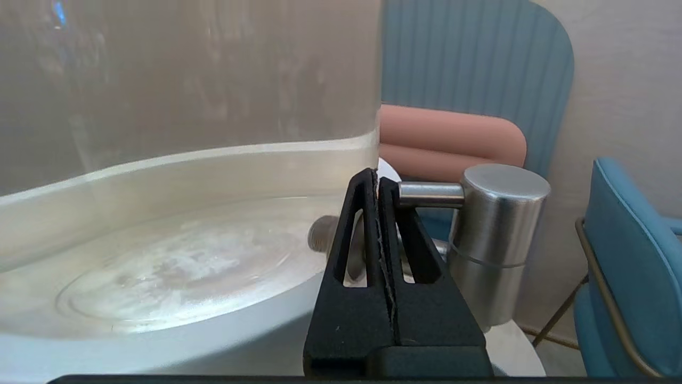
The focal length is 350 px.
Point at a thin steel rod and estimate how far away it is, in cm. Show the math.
Position in the image: (431, 194)
Edges: (399, 194), (464, 195)
Size in the image = √((464 − 399)² + (195 − 194)²) = 65 px
True size ≈ 2.4 cm
Depth = focal length × true size / size in the image = 350 × 2.4 / 65 = 12.9 cm
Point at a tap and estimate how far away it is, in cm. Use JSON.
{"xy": [498, 240], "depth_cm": 11.6}
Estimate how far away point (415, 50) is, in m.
0.99
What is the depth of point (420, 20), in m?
0.95
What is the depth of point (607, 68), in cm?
84.9
